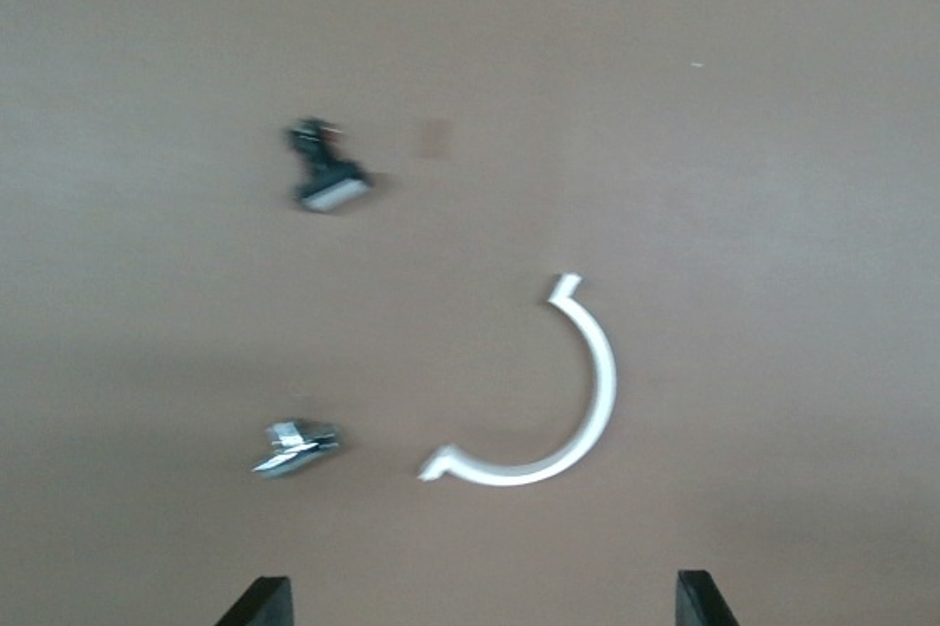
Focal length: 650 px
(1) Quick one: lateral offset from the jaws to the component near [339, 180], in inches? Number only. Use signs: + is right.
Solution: -5.0
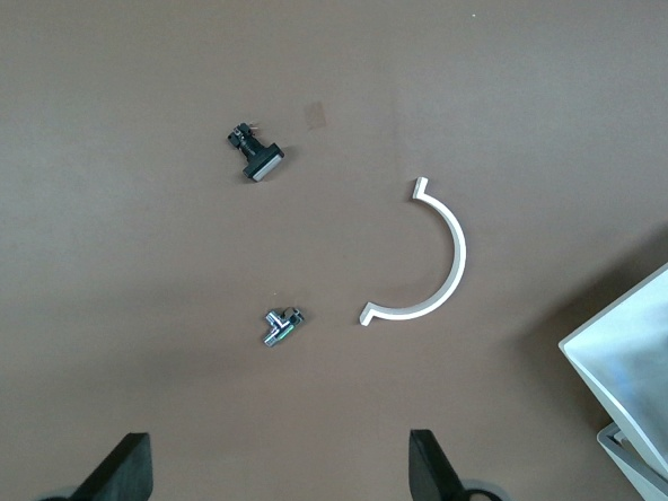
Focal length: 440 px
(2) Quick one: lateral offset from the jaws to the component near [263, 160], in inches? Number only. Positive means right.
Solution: -1.7
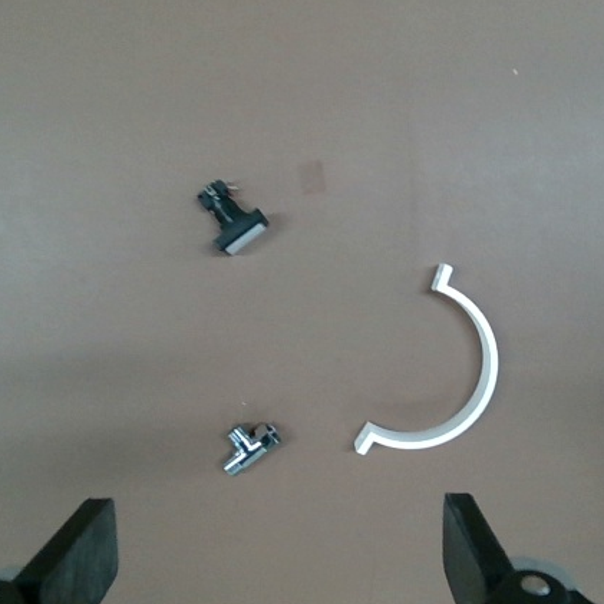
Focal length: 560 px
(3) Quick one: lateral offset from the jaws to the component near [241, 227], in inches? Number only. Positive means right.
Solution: -2.2
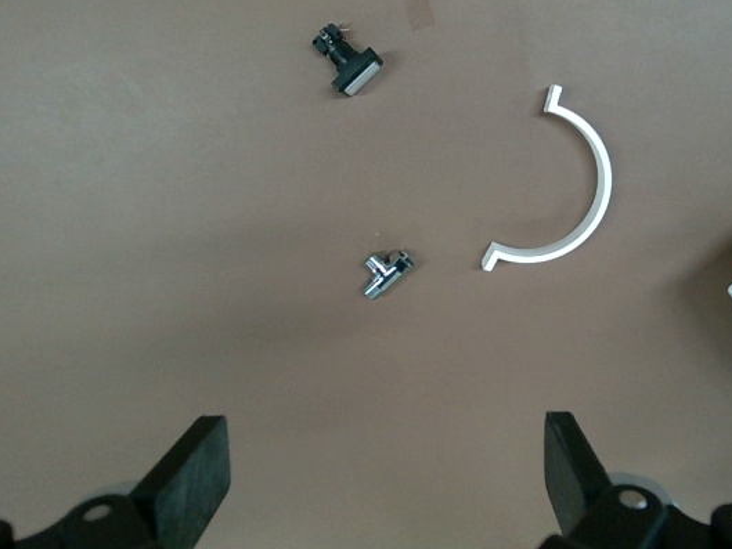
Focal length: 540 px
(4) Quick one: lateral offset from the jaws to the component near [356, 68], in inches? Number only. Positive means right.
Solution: -2.1
